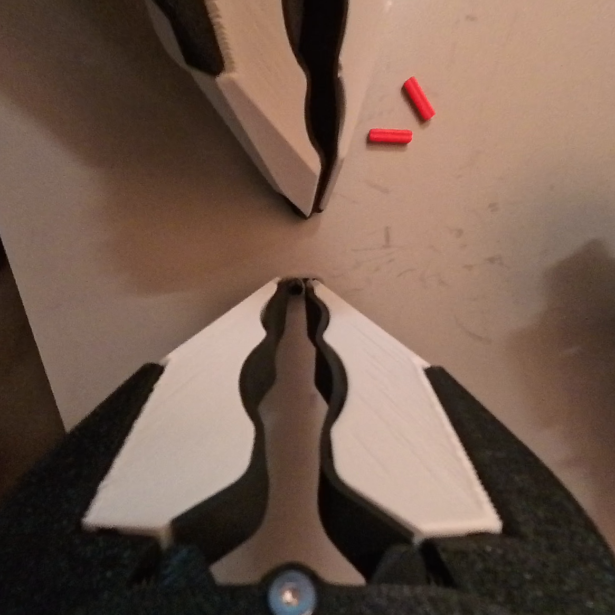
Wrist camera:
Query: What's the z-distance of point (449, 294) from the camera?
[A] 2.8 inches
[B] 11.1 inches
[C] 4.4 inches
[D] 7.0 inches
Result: D
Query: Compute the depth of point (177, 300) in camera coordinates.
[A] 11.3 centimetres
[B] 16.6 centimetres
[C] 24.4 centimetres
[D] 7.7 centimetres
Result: B
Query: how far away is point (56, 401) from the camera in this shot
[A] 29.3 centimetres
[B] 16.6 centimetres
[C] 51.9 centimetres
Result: B
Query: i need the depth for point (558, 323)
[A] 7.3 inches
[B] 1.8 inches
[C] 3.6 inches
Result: A
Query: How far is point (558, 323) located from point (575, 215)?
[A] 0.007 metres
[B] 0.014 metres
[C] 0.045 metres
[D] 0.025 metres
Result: C
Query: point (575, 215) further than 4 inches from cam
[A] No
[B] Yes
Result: B
